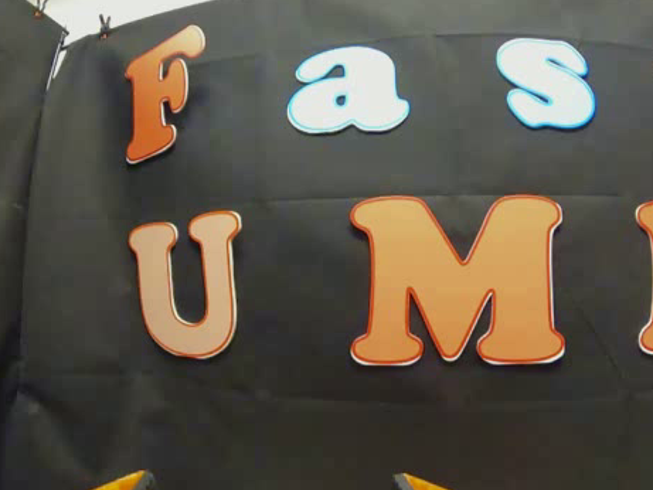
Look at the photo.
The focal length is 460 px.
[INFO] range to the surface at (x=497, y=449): 69.1 centimetres.
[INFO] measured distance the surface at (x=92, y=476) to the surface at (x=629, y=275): 124.7 centimetres.
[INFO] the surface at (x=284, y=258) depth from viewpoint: 82.4 centimetres.
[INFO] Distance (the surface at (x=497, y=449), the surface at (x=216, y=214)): 74.1 centimetres.
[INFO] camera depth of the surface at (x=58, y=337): 89.4 centimetres.
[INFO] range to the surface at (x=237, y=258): 84.5 centimetres.
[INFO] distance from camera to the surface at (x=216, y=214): 88.3 centimetres.
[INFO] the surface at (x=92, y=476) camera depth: 81.9 centimetres.
